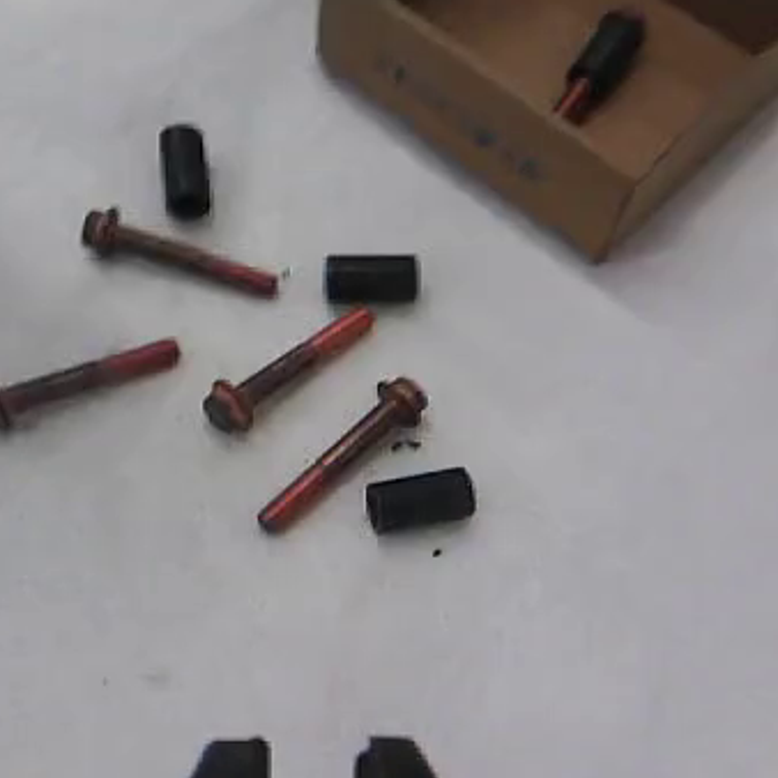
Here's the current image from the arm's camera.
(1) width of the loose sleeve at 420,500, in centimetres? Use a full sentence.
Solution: The width of the loose sleeve at 420,500 is 2 centimetres.
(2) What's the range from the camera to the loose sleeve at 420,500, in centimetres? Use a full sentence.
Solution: From the lens, the loose sleeve at 420,500 is about 38 centimetres away.
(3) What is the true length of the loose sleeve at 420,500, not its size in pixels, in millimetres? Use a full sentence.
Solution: The real-world length of the loose sleeve at 420,500 comes to approximately 38 millimetres.
